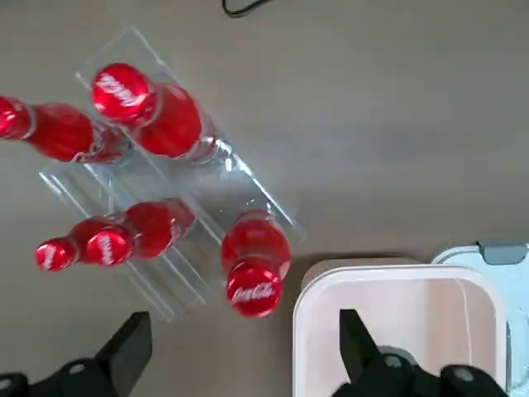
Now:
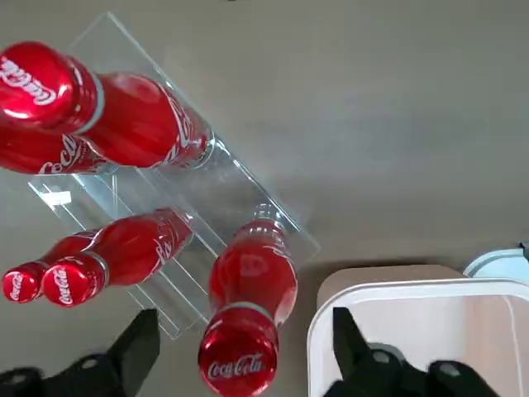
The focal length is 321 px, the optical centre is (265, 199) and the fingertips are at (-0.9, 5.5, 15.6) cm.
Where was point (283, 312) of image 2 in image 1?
[282, 268]
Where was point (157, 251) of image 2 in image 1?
[171, 231]
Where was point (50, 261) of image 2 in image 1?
[77, 236]
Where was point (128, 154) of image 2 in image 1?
[165, 146]
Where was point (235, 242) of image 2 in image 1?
[238, 223]
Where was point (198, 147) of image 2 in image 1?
[210, 145]
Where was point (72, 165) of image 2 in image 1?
[97, 156]
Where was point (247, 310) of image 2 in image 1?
[258, 258]
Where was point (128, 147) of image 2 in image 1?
[166, 141]
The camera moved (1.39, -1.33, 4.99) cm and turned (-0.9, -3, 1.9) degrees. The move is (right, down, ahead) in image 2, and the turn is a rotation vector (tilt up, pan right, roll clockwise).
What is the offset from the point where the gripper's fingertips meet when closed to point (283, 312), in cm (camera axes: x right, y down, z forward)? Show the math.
Match in image 1: (282, 268)
Lens distortion: small
Corrected for the turn = (282, 268) rotated by (0.9, 3, -1.9) degrees = (301, 262)
Disparity in y = 262 − 312 = -50 px
Pixels from centre = 262 − 199 = 63 px
Depth = (focal length × move down − pixels from centre × move ahead) ÷ disparity = (321 × (-1.33) − 63 × 4.99) ÷ (-50) = (-426.93 − 314.37) ÷ (-50) = -741.3 ÷ (-50) = 14.8 cm
Right of the camera = (x − centre x) × depth ÷ focal length = (283 − 265) × 14.8 ÷ 321 = 0.8 cm
Down from the camera = (y − centre y) × depth ÷ focal length = (312 − 199) × 14.8 ÷ 321 = 5.2 cm
Offset = (right, down, depth) − fingertips = (0.8, 5.2, 14.8) − (-0.9, 5.5, 15.6) = (1.7, -0.3, -0.8) cm
Between the fingers? yes
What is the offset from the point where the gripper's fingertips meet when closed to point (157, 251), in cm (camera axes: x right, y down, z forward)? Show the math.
Match in image 1: (171, 231)
Lens distortion: small
Corrected for the turn = (171, 231) rotated by (0.9, 3, -1.9) degrees = (190, 228)
Disparity in x = 190 − 157 = 33 px
Pixels from centre = 190 − 265 = -75 px
Depth = (focal length × move right − pixels from centre × move ahead) ÷ disparity = (321 × 1.39 − (-75) × 4.99) ÷ 33 = (446.19 − (-374.25)) ÷ 33 = 820.44 ÷ 33 = 24.9 cm
Right of the camera = (x − centre x) × depth ÷ focal length = (157 − 265) × 24.9 ÷ 321 = -8.4 cm
Down from the camera = (y − centre y) × depth ÷ focal length = (251 − 199) × 24.9 ÷ 321 = 4.0 cm
Offset = (right, down, depth) − fingertips = (-8.4, 4.0, 24.9) − (-0.9, 5.5, 15.6) = (-7.5, -1.5, 9.3) cm
Between the fingers? no
